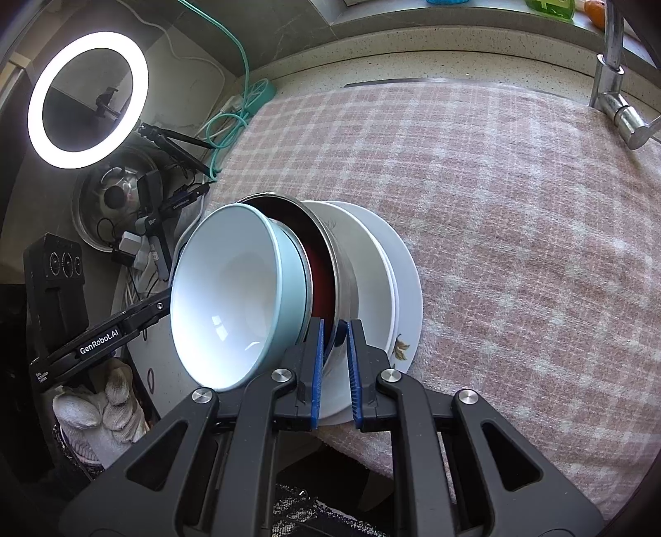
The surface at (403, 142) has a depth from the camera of 9.6 inches.
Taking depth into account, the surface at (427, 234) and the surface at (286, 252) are 5.4 inches apart.
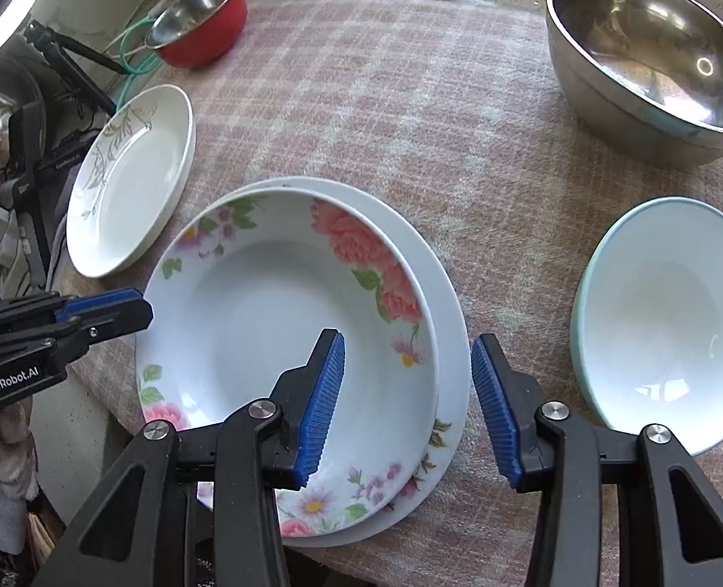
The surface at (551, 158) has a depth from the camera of 7.0 inches.
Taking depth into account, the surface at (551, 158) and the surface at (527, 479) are 7.1 inches apart.
